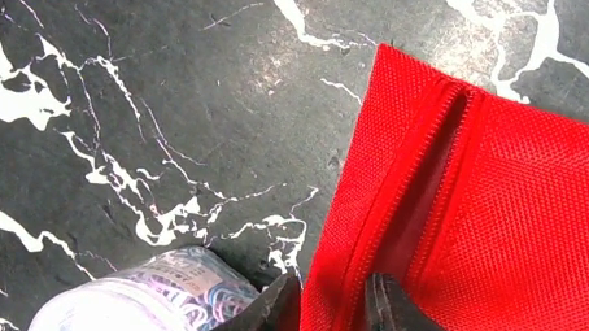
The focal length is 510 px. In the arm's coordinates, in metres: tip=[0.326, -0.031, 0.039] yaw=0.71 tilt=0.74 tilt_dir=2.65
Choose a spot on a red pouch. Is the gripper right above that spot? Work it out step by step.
Red pouch: pixel (544, 232)
Going straight down, the gripper lands at: (332, 281)
Error right in the image: about 0.058 m
Error up in the image: about 0.016 m
Image right, in the arm's axes = (cos(yaw), sin(yaw)) = (cos(0.71), sin(0.71)) = (0.758, 0.652)
Image up, in the arm's axes = (-sin(yaw), cos(yaw)) = (-0.652, 0.758)
Move = error right * image right + error up * image up = 0.058 * (0.758, 0.652) + 0.016 * (-0.652, 0.758) = (0.034, 0.050) m
New position = tip + move = (0.326, -0.031) + (0.034, 0.050) = (0.360, 0.019) m
Length of the move = sqrt(0.034^2 + 0.050^2) = 0.060 m
Lined up (within 0.02 m)? 0.060 >= 0.02, so no
